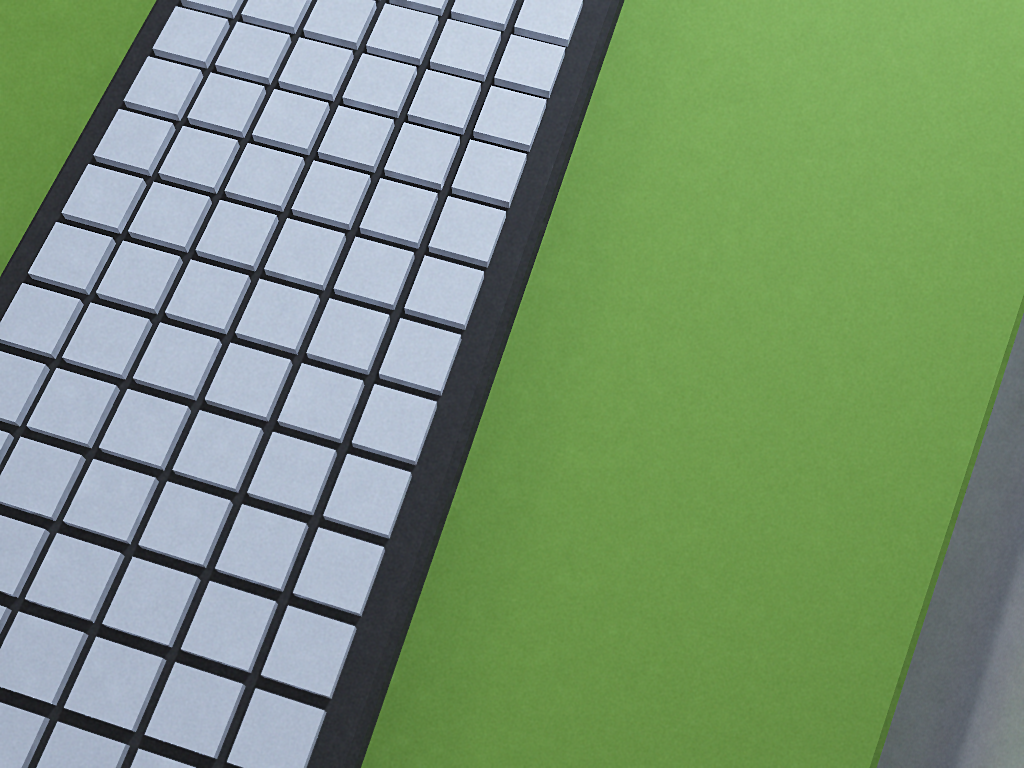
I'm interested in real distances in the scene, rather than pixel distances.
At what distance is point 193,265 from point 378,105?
0.222ft

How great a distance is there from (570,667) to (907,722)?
0.121m

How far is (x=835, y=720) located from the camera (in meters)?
0.258

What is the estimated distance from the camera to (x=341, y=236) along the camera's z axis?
29.0 cm

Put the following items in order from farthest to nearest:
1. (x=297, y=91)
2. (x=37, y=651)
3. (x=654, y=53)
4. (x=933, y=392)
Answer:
(x=654, y=53), (x=297, y=91), (x=933, y=392), (x=37, y=651)

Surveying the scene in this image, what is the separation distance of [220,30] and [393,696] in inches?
7.51

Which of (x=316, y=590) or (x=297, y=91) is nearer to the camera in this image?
(x=316, y=590)

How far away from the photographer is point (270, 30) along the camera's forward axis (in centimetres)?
31.8

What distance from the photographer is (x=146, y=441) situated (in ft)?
0.875

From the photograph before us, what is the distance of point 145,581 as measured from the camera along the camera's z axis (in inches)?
9.96

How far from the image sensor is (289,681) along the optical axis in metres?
0.244

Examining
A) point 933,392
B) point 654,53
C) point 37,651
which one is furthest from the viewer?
point 654,53

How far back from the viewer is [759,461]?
28.4cm

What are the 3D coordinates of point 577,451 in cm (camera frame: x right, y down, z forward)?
(1.7, 1.7, 28.5)

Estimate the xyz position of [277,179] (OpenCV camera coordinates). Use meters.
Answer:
(-0.062, -0.054, 0.297)

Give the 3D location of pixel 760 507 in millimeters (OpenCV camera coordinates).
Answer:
(62, 31, 279)

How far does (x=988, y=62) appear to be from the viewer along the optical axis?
33.7cm

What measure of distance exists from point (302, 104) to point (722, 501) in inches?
6.13

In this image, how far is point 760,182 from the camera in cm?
31.8

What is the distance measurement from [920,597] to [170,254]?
206 millimetres

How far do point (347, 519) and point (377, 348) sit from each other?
45 millimetres

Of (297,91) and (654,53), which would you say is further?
(654,53)
